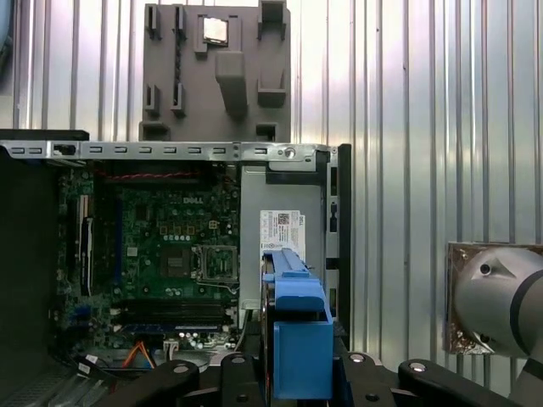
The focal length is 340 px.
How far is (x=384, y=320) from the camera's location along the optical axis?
48.2cm

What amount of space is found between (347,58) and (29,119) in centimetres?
46.5

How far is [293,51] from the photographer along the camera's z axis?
19.25 inches

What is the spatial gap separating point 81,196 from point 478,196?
55.7 cm

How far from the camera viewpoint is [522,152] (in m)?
0.497

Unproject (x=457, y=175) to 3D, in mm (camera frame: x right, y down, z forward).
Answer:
(277, -48, 493)

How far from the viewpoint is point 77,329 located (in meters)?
0.439

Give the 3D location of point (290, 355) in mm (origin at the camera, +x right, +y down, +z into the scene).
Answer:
(7, 52, 117)

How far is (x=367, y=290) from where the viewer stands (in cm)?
48.2

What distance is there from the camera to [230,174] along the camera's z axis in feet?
1.441

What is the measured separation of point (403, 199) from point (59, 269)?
0.486 m

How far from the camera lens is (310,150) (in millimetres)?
310

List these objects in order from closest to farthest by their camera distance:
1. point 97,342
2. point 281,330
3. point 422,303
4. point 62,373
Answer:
point 281,330 < point 62,373 < point 97,342 < point 422,303

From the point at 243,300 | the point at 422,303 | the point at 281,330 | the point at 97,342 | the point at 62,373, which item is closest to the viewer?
the point at 281,330

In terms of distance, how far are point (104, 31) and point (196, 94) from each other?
0.164 metres

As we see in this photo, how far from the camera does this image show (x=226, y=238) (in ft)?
1.495

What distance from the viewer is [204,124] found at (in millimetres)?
473

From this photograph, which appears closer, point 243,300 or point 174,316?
point 243,300

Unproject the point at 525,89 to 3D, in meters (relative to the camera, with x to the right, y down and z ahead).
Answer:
(0.386, -0.178, 0.501)

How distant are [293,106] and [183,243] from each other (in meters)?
0.249

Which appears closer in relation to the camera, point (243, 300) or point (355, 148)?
point (243, 300)

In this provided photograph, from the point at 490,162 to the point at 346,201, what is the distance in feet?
1.061

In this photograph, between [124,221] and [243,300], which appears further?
[124,221]
